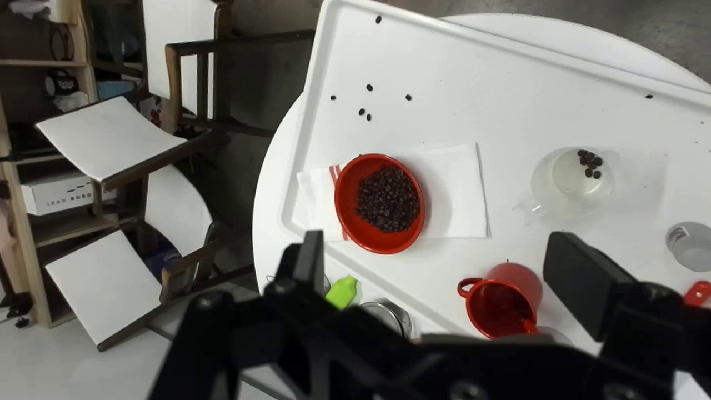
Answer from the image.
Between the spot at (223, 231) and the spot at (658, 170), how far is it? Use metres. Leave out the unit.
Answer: 1.449
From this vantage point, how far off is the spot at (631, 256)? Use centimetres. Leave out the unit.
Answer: 51.2
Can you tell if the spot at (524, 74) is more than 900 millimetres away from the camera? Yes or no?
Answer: No.
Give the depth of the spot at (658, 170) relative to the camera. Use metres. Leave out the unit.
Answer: 0.478
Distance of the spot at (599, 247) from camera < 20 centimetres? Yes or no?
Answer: No.
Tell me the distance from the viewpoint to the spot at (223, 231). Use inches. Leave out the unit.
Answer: 63.7
